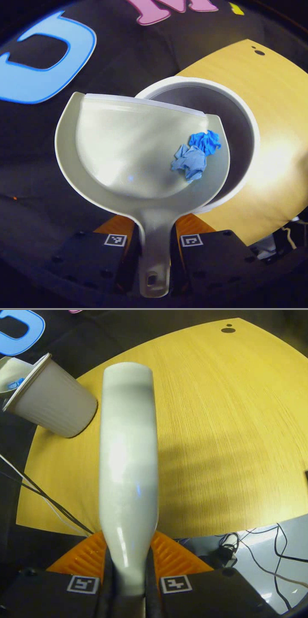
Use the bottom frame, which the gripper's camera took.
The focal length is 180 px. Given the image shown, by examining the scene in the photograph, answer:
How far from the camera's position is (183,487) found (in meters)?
0.301

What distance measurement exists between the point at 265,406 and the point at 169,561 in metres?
0.340

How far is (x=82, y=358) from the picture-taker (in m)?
0.611

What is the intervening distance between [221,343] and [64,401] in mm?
509

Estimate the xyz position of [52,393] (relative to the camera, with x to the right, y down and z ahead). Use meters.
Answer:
(-0.241, -0.199, 0.346)

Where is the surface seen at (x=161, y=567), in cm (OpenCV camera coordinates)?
(0.7, 6.8, 8.6)

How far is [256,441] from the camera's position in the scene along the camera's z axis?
10.57 inches

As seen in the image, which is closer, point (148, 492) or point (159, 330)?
point (148, 492)

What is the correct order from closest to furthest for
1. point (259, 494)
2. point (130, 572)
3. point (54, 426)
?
point (130, 572) < point (259, 494) < point (54, 426)

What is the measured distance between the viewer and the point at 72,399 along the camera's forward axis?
40.5 cm

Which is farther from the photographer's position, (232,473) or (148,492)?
(232,473)

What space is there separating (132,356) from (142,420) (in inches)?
25.03

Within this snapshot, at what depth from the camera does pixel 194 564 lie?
0.087m

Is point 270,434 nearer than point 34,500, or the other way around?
point 270,434

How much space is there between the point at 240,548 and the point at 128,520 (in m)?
1.053

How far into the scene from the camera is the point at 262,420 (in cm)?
27.5

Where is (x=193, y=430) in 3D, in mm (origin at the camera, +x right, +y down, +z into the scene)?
(78, -73, 332)

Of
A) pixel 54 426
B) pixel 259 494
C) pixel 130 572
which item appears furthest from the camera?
pixel 54 426

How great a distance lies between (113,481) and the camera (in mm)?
98

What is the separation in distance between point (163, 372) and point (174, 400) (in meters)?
0.141

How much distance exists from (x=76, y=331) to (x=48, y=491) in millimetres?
713

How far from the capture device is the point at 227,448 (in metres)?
0.289

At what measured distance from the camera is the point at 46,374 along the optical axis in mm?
311
